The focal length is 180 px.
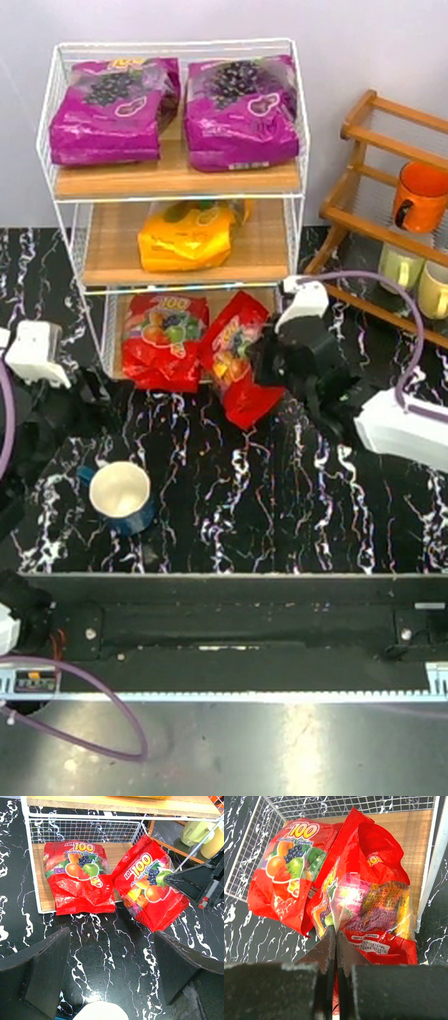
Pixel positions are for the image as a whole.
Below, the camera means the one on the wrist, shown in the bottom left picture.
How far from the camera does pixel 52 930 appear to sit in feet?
1.27

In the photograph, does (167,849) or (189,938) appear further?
(167,849)

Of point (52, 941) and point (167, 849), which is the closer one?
point (52, 941)

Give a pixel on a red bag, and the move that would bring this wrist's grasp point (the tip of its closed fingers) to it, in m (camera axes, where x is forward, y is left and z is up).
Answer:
(76, 875), offset (0.233, 0.074, 0.088)

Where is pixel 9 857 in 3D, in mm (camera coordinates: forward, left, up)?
(439, 246, 123)

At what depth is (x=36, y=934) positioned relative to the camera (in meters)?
0.37

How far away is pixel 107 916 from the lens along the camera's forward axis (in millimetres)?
438

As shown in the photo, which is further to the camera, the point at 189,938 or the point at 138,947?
the point at 189,938

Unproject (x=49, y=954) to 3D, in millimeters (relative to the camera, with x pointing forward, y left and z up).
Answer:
(97, 34, -25)

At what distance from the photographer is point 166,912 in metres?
0.34

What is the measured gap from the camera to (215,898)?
0.27 metres

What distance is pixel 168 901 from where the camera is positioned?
0.34 metres

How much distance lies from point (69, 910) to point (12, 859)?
0.20m

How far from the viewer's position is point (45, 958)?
0.302 feet

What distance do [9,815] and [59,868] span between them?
26.9 cm

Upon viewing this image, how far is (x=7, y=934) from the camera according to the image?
358 millimetres

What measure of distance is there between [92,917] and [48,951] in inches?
12.97

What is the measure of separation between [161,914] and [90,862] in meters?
0.19
